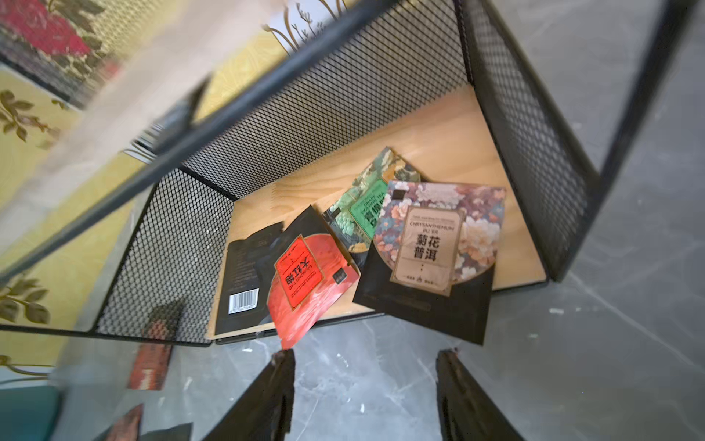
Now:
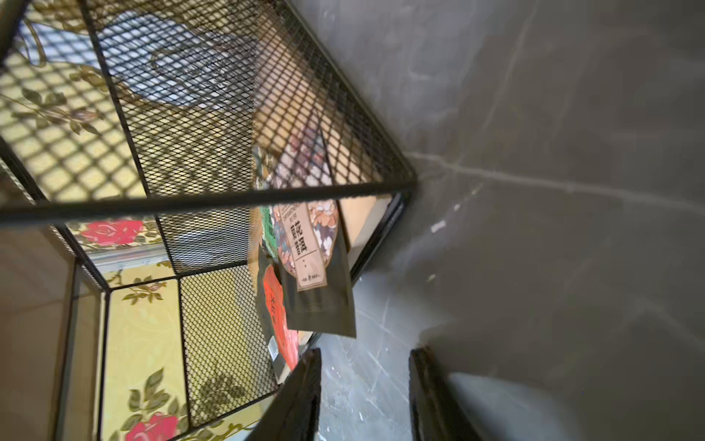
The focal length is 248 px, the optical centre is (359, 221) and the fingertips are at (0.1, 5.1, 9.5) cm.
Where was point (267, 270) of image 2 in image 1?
[317, 236]
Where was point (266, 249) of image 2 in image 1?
[330, 219]
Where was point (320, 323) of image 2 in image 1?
[414, 318]
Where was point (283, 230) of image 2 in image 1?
[400, 229]
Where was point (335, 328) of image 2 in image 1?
[444, 327]
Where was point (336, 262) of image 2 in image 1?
[470, 287]
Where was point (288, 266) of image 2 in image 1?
[385, 255]
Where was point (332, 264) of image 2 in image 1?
[463, 286]
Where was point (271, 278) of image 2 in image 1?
[321, 245]
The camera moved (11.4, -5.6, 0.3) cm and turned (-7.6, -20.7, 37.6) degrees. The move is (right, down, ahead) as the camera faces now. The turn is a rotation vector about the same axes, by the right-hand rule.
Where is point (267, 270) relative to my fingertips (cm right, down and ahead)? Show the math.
In image 1: (317, 236)
Lens distortion: small
With the camera's turn undone = (317, 236) rotated by (7.6, 20.7, -37.6) degrees = (409, 199)
Disparity in x = 409 - 267 = 142 px
Pixels from centre = 409 - 359 = 50 px
Depth = (focal length × move right - pixels from centre × move ahead) / disparity = (248 × 11.4 - 50 × 0.3) / 142 = (2827.2 - 15) / 142 = 2812.2 / 142 = 19.8 cm
Right of the camera ≈ -7.4 cm
Down from the camera ≈ 3.7 cm
Offset = (right, down, depth) - fingertips = (-7.4, 3.7, 19.8) - (0.1, 5.1, 9.5) = (-7.5, -1.4, 10.3) cm
Between the fingers? no
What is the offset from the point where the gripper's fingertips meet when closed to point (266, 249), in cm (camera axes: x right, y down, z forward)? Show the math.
In image 1: (330, 219)
Lens distortion: small
With the camera's turn undone = (330, 219) rotated by (7.6, 20.7, -37.6) degrees = (409, 177)
Disparity in x = 409 - 266 = 143 px
Pixels from centre = 409 - 359 = 50 px
Depth = (focal length × move right - pixels from centre × move ahead) / disparity = (248 × 11.4 - 50 × 0.3) / 143 = (2827.2 - 15) / 143 = 2812.2 / 143 = 19.7 cm
Right of the camera = (x - centre x) × depth / focal length = (266 - 359) × 19.7 / 248 = -7.4 cm
Down from the camera = (y - centre y) × depth / focal length = (249 - 221) × 19.7 / 248 = 2.2 cm
Offset = (right, down, depth) - fingertips = (-7.4, 2.2, 19.7) - (0.1, 5.1, 9.5) = (-7.5, -2.9, 10.2) cm
Between the fingers? no
